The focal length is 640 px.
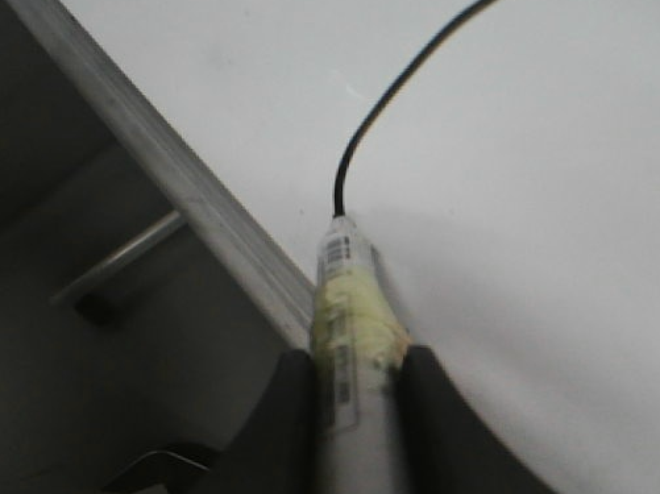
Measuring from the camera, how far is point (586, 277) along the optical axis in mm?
149

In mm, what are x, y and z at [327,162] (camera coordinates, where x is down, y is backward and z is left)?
(-24, -187, 1)

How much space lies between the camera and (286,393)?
0.099 m

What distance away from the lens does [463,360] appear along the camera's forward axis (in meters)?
0.170

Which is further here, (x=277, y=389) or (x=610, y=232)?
(x=610, y=232)

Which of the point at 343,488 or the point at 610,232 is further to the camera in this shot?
the point at 610,232

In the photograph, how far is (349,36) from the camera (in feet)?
0.585

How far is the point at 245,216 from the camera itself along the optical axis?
0.207 m

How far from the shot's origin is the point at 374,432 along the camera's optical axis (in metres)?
0.090

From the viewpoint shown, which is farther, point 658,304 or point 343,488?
point 658,304

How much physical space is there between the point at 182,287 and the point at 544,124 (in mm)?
871

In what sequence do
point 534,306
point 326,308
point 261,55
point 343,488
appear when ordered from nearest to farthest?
point 343,488
point 326,308
point 534,306
point 261,55

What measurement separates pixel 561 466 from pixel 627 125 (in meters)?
0.083

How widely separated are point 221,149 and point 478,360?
104 mm

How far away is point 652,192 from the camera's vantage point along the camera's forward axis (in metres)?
0.140

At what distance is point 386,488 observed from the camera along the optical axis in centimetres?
8.1

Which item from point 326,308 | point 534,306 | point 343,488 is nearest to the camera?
point 343,488

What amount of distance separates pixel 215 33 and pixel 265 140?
3.9cm

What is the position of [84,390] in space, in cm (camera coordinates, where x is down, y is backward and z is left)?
(20.8, -97.0, 35.5)

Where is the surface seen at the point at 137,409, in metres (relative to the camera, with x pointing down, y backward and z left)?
(0.234, -0.960, 0.277)

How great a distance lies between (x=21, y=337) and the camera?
98.6cm

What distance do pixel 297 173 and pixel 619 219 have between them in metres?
0.091

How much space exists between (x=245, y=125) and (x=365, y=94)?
0.044 m
